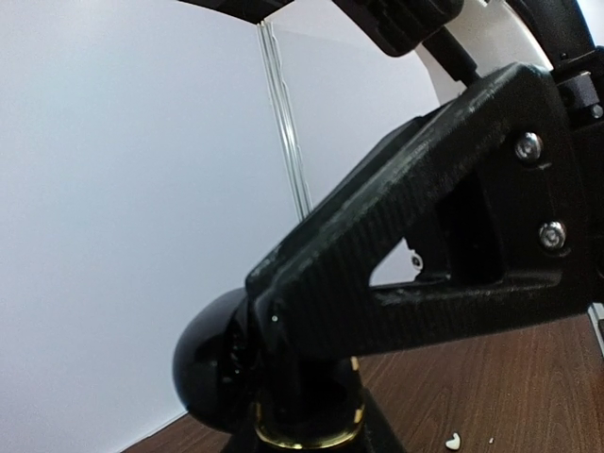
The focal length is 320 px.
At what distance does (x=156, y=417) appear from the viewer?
500mm

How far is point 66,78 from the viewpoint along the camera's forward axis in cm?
42.2

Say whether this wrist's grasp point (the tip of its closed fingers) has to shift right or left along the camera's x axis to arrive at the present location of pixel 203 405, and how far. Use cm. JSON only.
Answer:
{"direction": "left", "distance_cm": 2.4}

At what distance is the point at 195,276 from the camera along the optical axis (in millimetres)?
634

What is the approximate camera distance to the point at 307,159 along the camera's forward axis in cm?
90.6

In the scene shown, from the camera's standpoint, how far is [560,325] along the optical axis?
501mm

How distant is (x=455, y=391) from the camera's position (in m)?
0.44

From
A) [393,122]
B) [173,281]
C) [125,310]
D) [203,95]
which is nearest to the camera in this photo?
[125,310]

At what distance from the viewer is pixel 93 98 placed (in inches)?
18.57

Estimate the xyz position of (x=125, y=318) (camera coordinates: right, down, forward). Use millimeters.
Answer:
(-335, 149, 497)

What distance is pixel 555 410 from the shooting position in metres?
0.31

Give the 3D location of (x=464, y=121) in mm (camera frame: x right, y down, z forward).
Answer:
(30, -22, 53)

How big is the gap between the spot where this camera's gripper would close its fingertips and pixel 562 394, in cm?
48.1

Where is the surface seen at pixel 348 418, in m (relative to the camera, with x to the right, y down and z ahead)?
(0.008, 0.039, 0.061)

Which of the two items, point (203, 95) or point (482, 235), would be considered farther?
point (203, 95)

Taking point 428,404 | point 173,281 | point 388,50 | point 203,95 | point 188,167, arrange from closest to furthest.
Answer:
point 388,50
point 428,404
point 173,281
point 188,167
point 203,95

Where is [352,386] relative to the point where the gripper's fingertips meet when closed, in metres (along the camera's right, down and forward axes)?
(0.009, -0.018, -0.026)

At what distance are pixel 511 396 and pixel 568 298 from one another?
0.47 metres

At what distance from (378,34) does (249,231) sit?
706 mm

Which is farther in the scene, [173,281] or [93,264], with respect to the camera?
[173,281]

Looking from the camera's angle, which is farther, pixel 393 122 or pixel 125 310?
pixel 393 122

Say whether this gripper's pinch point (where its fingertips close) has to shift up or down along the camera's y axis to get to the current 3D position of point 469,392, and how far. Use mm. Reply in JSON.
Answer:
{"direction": "down", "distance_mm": 197}

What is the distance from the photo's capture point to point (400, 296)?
0.05m

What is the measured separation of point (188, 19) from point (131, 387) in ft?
2.80

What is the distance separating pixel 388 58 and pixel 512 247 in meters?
0.79

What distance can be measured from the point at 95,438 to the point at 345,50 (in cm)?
104.3

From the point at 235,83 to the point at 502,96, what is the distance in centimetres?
84.5
